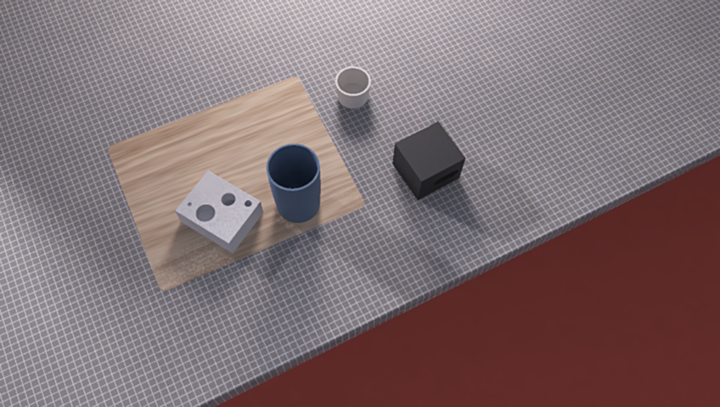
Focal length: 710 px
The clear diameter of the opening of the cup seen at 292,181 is 57 millimetres.
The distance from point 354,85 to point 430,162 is 180 millimetres.
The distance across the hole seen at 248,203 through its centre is 9 millimetres.
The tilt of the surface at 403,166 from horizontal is 90°.
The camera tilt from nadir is 26°.
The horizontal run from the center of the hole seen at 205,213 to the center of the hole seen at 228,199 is 32 millimetres.
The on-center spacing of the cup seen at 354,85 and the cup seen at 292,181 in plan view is 176 millimetres.
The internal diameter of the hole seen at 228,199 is 18 millimetres.
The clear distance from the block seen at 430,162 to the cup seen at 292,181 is 102 millimetres.
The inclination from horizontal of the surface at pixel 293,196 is 89°.
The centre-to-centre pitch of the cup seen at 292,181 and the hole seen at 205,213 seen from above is 112 millimetres.
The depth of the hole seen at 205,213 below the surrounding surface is 14 millimetres.
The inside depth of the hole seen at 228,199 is 20 millimetres.
